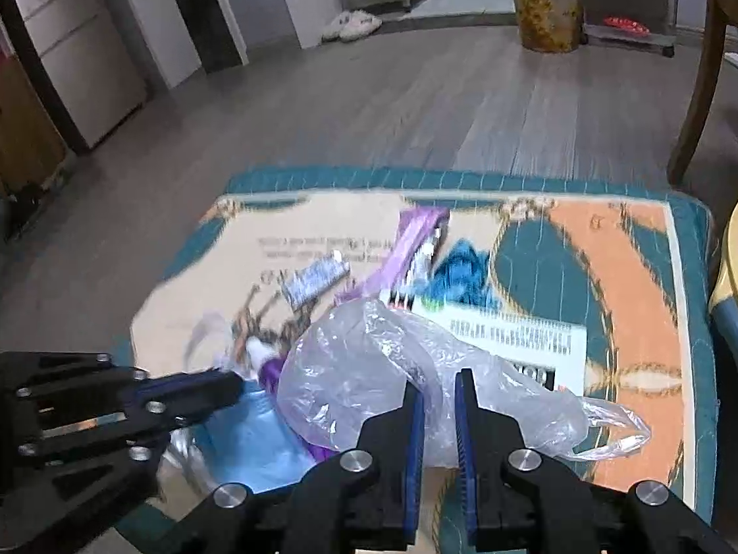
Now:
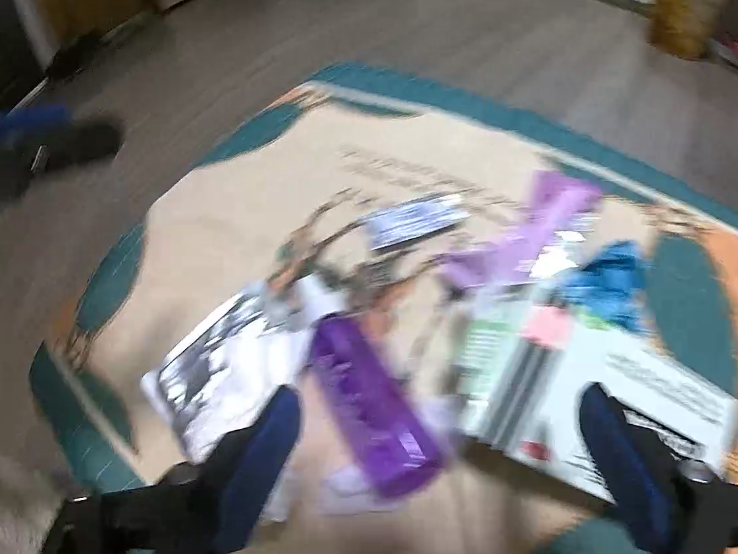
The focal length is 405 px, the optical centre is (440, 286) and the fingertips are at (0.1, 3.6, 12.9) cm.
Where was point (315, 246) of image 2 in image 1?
[253, 318]
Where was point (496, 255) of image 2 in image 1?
[364, 285]
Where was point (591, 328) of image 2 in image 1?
[430, 311]
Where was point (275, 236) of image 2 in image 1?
[224, 320]
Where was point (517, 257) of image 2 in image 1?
[378, 283]
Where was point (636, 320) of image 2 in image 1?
[488, 295]
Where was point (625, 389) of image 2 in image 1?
[468, 345]
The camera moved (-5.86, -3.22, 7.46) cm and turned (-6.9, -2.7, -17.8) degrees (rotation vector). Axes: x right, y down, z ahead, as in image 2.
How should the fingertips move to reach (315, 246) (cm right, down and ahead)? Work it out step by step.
In image 1: (253, 318)
Lens distortion: too large to triangulate
Estimated depth: about 24.3 cm
Right of the camera: about -7.8 cm
Down from the camera: about -2.5 cm
Offset = (right, down, depth) - fingertips = (-7.8, -2.5, 24.3) - (0.1, 3.6, 12.9) = (-7.9, -6.1, 11.4) cm
Between the fingers? no
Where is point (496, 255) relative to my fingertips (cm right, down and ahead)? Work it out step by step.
In image 1: (364, 285)
Lens distortion: small
Corrected for the turn = (364, 285) rotated by (6.9, 2.7, 17.8) degrees = (394, 217)
Disparity in x = 394 - 496 = -102 px
Pixels from centre = 394 - 440 = -46 px
Depth = (focal length * move right - pixels from centre * move ahead) / disparity = (405 * (-5.86) - (-46) * 7.46) / (-102) = (-2373.3 - (-343.16)) / (-102) = -2030.14 / (-102) = 19.9 cm
Right of the camera = (x - centre x) * depth / focal length = (496 - 440) * 19.9 / 405 = 2.8 cm
Down from the camera = (y - centre y) * depth / focal length = (255 - 286) * 19.9 / 405 = -1.5 cm
Offset = (right, down, depth) - fingertips = (2.8, -1.5, 19.9) - (0.1, 3.6, 12.9) = (2.7, -5.1, 7.0) cm
Between the fingers? no
